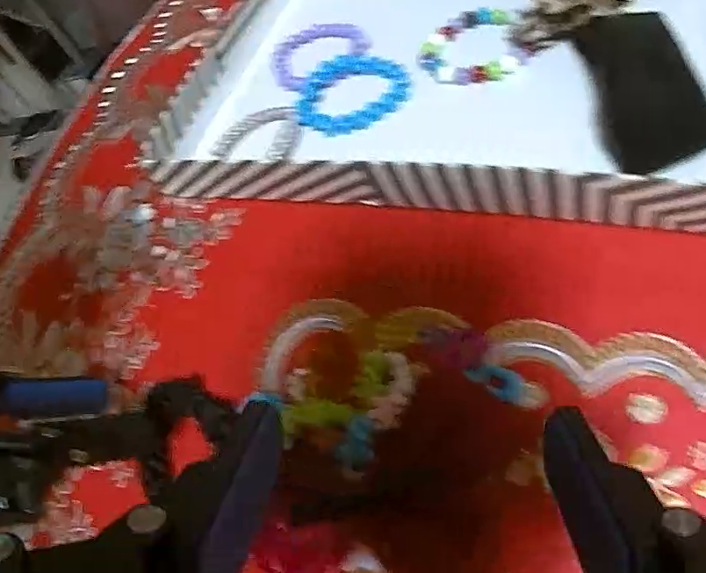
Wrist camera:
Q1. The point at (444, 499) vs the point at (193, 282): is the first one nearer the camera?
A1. Yes

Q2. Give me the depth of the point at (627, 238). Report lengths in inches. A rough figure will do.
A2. About 8 in

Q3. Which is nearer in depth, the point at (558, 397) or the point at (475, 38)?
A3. The point at (558, 397)

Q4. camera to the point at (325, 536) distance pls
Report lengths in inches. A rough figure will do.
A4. About 7 in

